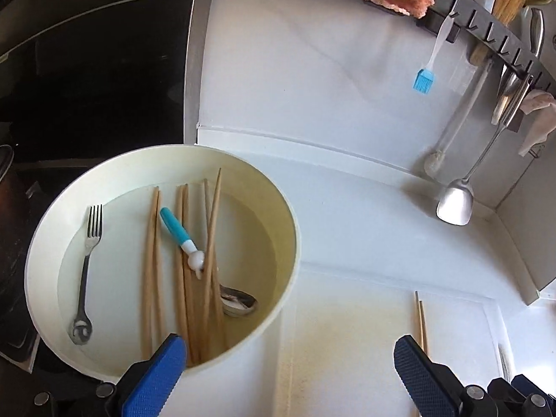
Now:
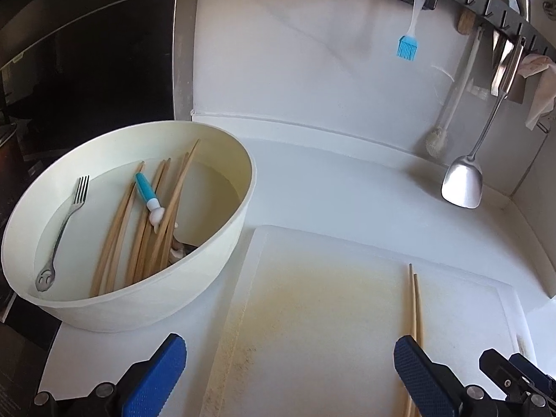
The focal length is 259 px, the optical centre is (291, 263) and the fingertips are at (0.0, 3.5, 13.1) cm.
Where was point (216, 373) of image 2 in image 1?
[279, 404]
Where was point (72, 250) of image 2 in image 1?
[103, 295]
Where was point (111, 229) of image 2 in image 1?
[145, 272]
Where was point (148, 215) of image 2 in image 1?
[184, 257]
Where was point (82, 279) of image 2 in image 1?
[125, 330]
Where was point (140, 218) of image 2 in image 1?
[174, 259]
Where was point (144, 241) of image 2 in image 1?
[188, 288]
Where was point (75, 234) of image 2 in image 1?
[101, 275]
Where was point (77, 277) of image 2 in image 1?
[118, 327]
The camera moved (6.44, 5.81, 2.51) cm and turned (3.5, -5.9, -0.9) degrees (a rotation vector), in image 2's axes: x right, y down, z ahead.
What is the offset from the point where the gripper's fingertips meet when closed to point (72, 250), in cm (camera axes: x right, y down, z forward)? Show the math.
Match in image 1: (103, 295)
Lens distortion: too large to triangulate
Estimated depth: about 20.1 cm
Right of the camera: about -23.3 cm
Down from the camera: about -1.4 cm
From the fingertips = (right, down, depth) - fingertips = (-23.3, -1.4, 20.1) - (0.0, 3.5, 13.1) = (-23.3, -4.9, 7.0) cm
Between the fingers? no
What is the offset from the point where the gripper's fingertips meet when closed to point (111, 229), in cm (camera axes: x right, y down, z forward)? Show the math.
Match in image 1: (145, 272)
Lens distortion: too large to triangulate
Estimated depth: about 22.0 cm
Right of the camera: about -18.7 cm
Down from the camera: about -3.6 cm
From the fingertips = (right, down, depth) - fingertips = (-18.7, -3.6, 22.0) - (0.0, 3.5, 13.1) = (-18.7, -7.1, 8.9) cm
Between the fingers? no
